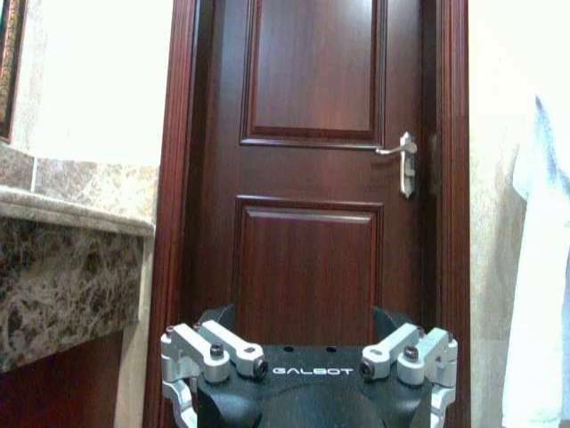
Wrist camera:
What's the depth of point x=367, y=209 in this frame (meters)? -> 0.882 meters
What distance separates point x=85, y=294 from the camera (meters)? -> 0.576 meters
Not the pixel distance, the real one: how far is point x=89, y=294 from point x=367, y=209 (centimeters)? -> 72.4 centimeters
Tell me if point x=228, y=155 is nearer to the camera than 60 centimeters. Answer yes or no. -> no
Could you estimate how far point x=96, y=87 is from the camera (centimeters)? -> 89.3 centimeters
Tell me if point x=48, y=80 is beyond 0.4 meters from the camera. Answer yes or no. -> yes
